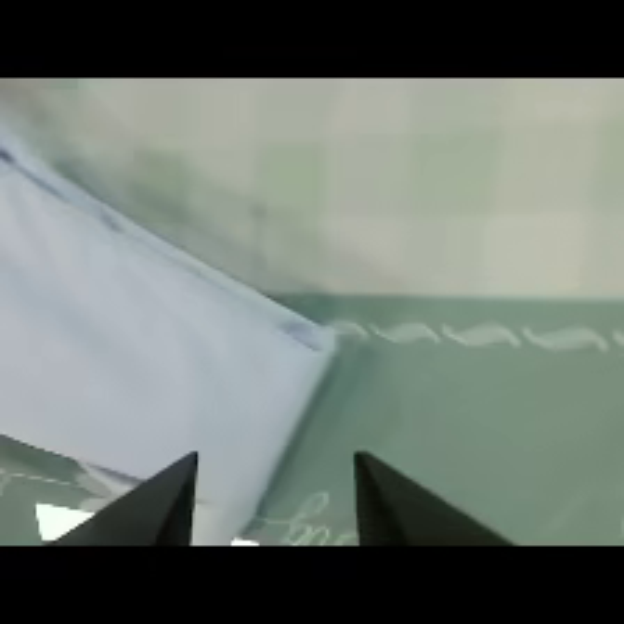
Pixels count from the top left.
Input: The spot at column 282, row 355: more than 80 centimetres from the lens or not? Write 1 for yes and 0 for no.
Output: 0
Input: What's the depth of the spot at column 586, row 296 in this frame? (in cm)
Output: 27.5 centimetres
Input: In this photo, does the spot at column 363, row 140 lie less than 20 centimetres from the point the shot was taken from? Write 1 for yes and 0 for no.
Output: 0
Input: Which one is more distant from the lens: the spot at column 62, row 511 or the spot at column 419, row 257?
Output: the spot at column 62, row 511
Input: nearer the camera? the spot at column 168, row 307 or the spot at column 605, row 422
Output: the spot at column 605, row 422
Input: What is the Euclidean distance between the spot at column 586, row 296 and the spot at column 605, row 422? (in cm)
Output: 5.6 centimetres
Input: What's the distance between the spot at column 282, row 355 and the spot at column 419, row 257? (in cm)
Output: 9.1 centimetres
